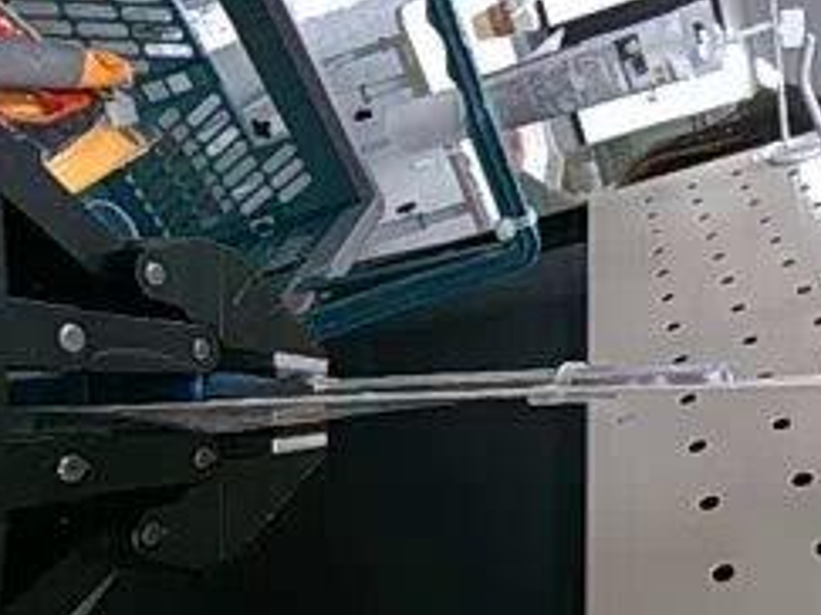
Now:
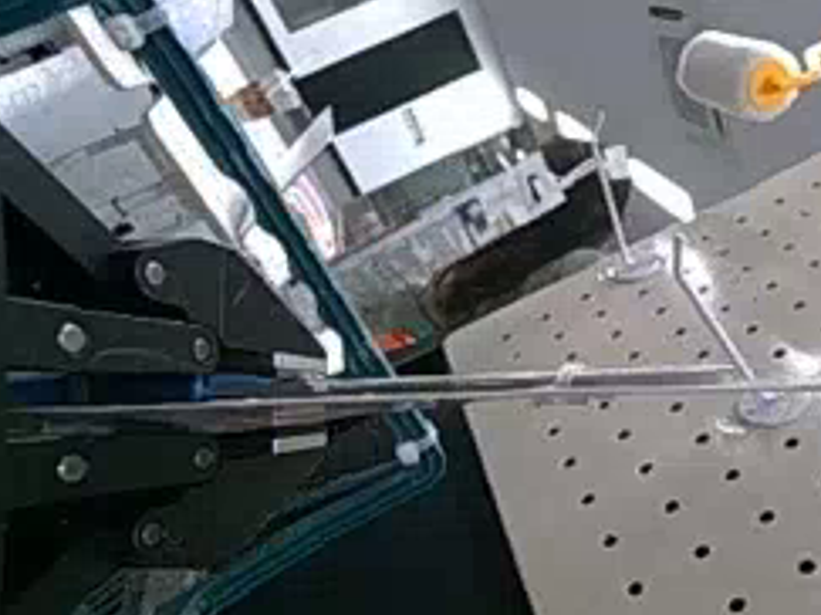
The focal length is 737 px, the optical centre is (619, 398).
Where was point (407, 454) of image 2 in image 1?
[504, 229]
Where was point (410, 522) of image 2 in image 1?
[512, 336]
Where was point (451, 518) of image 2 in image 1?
[547, 337]
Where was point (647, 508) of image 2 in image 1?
[726, 339]
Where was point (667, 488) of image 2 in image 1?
[752, 325]
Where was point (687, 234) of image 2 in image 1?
out of view
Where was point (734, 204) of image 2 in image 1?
out of view
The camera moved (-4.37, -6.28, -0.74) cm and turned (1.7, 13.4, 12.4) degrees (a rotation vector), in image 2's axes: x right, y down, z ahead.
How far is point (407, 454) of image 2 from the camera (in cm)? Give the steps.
Match in image 1: (504, 229)
Lens distortion: small
Without the rotation = (504, 229) rotated by (-1.7, -13.4, -12.4) degrees = (285, 290)
Disparity in y = 290 - 454 = -164 px
Pixels from centre = 290 - 398 = -108 px
Depth = (focal length × move down - pixels from centre × move ahead) / disparity = (737 × (-6.28) - (-108) × (-0.74)) / (-164) = (-4628.36 - 79.92) / (-164) = -4708.28 / (-164) = 28.7 cm
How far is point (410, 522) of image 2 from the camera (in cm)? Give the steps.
Match in image 1: (512, 336)
Lens distortion: small
Without the rotation = (512, 336) rotated by (-1.7, -13.4, -12.4) degrees = (319, 400)
Disparity in y = 400 - 522 = -122 px
Pixels from centre = 400 - 398 = 2 px
Depth = (focal length × move down - pixels from centre × move ahead) / disparity = (737 × (-6.28) - 2 × (-0.74)) / (-122) = (-4628.36 - (-1.48)) / (-122) = -4626.88 / (-122) = 37.9 cm
